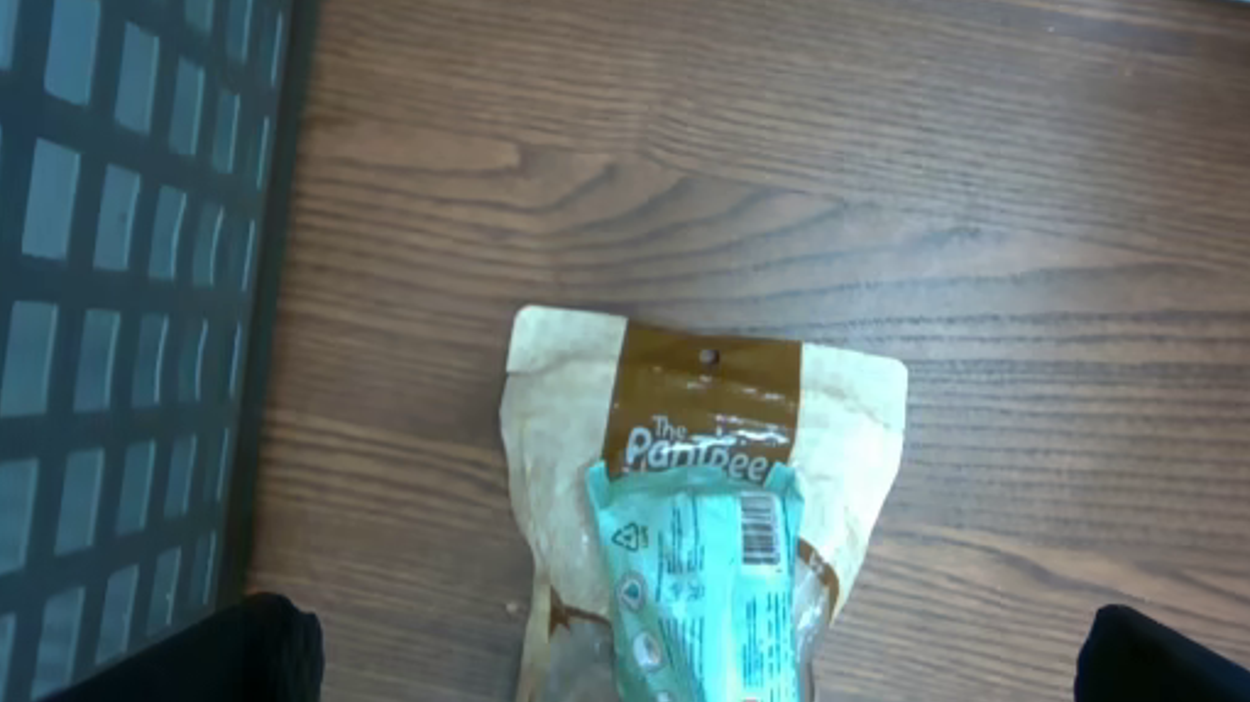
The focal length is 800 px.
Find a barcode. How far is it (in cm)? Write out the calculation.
Position in the image: (761, 505)
Opposite edges: (760, 492), (760, 566)
Size in the image = 566 - 492 = 74 px
Real size ≈ 2.5 cm
Distance = focal length × real size / size in the image = 800 × 2.5 / 74 = 27.0 cm
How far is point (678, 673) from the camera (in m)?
0.25
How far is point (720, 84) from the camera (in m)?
0.32
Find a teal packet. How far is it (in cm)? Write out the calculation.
Position in the image: (695, 527)
Opposite edges: (613, 633), (794, 628)
Size in the image = √((794 - 613)² + (633 - 628)²) = 181 px
Real size ≈ 6.1 cm
Distance = focal length × real size / size in the image = 800 × 6.1 / 181 = 27.0 cm
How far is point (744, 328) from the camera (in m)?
0.32
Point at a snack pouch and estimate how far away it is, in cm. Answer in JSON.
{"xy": [669, 421], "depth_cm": 28.9}
